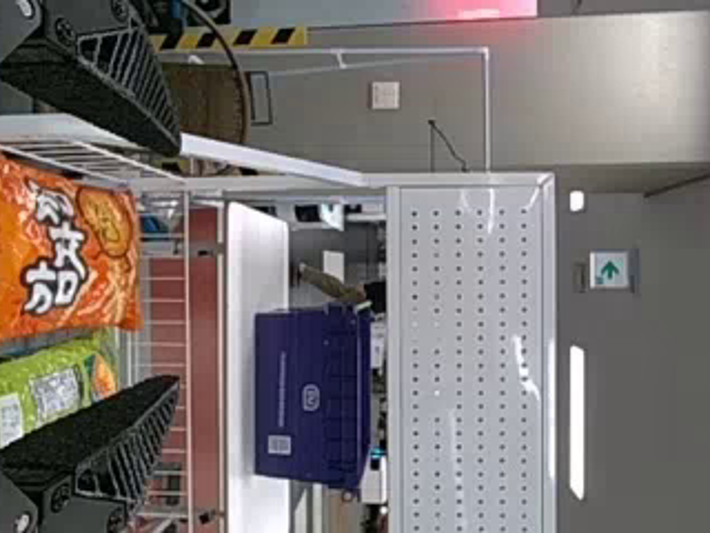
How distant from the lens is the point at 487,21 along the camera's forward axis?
2.193 m

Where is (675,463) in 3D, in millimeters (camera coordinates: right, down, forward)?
(1728, 1059, 2527)

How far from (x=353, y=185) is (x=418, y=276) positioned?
0.122 m

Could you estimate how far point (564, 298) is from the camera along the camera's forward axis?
440.3 cm

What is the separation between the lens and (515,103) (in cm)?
214.6

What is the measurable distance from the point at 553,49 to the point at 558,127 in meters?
0.354

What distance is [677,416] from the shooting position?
251.0cm

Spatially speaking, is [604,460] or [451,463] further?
[604,460]

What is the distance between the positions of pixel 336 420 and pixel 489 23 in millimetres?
1870

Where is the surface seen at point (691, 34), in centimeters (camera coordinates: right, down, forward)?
(148.2, -102.4, 205.8)

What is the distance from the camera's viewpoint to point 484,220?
0.526 m

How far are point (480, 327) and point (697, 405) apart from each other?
8.085ft

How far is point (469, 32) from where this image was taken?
2.188 metres

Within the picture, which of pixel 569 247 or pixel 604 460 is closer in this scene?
pixel 604 460

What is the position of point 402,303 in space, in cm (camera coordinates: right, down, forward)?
(5.3, 4.1, 53.5)

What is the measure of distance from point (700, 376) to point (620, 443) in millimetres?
1122

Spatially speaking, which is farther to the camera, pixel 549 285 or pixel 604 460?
pixel 604 460

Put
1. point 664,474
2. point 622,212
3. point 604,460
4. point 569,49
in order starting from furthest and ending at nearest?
point 604,460 → point 622,212 → point 664,474 → point 569,49

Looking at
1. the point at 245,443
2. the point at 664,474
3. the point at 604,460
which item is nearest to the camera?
the point at 245,443

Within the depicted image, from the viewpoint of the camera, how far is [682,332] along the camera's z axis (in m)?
2.463

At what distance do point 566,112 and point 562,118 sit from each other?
0.116ft

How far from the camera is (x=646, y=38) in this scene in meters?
2.080

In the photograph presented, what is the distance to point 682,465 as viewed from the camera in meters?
2.463
